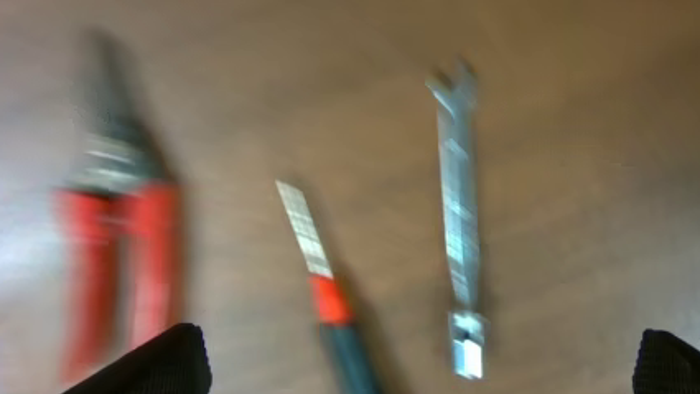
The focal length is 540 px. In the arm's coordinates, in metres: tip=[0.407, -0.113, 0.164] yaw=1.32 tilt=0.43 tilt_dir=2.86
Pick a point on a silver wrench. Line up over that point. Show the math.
Silver wrench: pixel (458, 238)
Where the gripper would land: (415, 227)
Offset right in the picture ~ 0.022 m
Offset up in the picture ~ -0.006 m
Picture right, in the arm's axes = (cos(yaw), sin(yaw)) = (cos(1.32), sin(1.32)) = (0.248, 0.969)
Picture up, in the arm's axes = (-sin(yaw), cos(yaw)) = (-0.969, 0.248)
Move = offset right * picture right + offset up * picture up = 0.022 * (0.248, 0.969) + (-0.006) * (-0.969, 0.248) = (0.011, 0.020) m
Goal = tip + move = (0.407, -0.113) + (0.011, 0.020) = (0.418, -0.093) m
Length of the move = sqrt(0.011**2 + 0.020**2) = 0.023 m
Lined up already (within 0.02 m)? 0.023 >= 0.02, so no
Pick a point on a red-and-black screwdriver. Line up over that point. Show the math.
Red-and-black screwdriver: pixel (336, 327)
Where the gripper would land: (415, 227)
Offset right in the picture ~ -0.037 m
Offset up in the picture ~ -0.047 m
Picture right, in the arm's axes = (cos(yaw), sin(yaw)) = (cos(1.32), sin(1.32)) = (0.248, 0.969)
Picture up, in the arm's axes = (-sin(yaw), cos(yaw)) = (-0.969, 0.248)
Move = offset right * picture right + offset up * picture up = -0.037 * (0.248, 0.969) + (-0.047) * (-0.969, 0.248) = (0.036, -0.048) m
Goal = tip + move = (0.407, -0.113) + (0.036, -0.048) = (0.443, -0.161) m
Length of the move = sqrt(0.036**2 + (-0.048)**2) = 0.060 m
Lined up already (within 0.02 m)? 0.060 >= 0.02, so no
